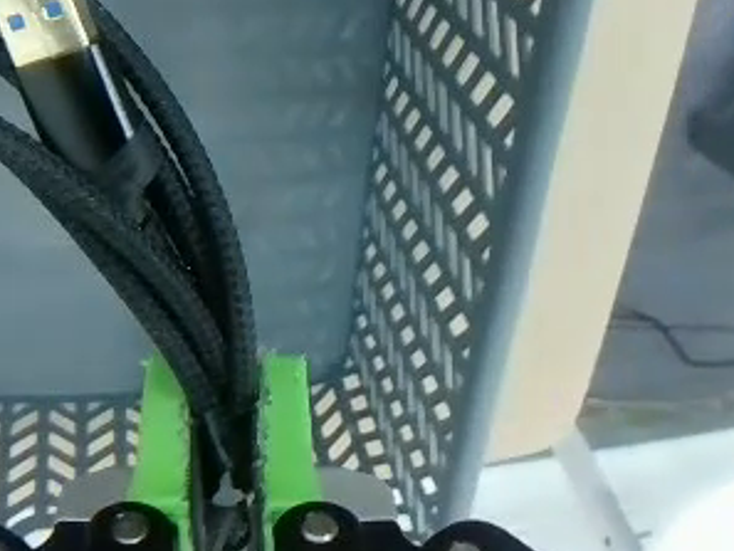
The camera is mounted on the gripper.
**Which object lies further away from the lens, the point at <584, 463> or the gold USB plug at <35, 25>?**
It would be the point at <584, 463>.

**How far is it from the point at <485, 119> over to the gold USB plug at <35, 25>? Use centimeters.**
I'd say 14.2 cm.

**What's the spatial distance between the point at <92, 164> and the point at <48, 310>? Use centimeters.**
Estimated: 25.2 cm.

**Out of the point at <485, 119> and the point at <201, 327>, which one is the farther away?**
The farther one is the point at <485, 119>.

